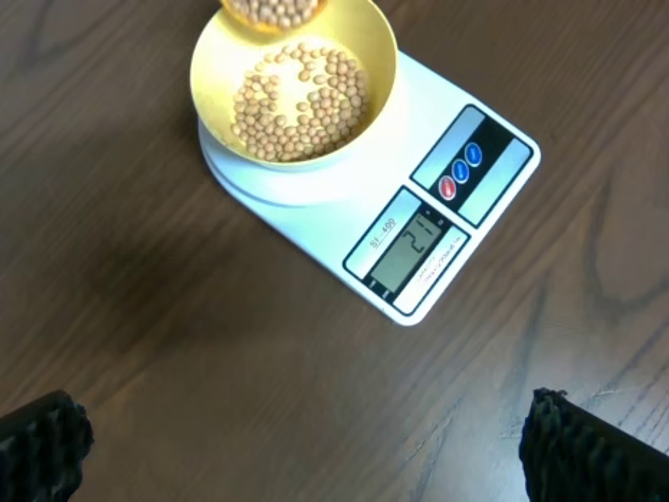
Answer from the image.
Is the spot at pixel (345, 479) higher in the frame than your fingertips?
No
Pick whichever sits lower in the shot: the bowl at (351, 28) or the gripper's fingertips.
The gripper's fingertips
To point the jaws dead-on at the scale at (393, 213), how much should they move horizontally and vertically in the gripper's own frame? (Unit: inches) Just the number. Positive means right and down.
[+2.2, +1.4]
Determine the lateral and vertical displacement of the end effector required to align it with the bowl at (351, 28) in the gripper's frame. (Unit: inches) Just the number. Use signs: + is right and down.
[+1.1, -2.9]
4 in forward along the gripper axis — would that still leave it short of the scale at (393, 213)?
Yes
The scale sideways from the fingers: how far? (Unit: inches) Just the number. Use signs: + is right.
+2.2
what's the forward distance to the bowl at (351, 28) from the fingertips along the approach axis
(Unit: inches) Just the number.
9.8
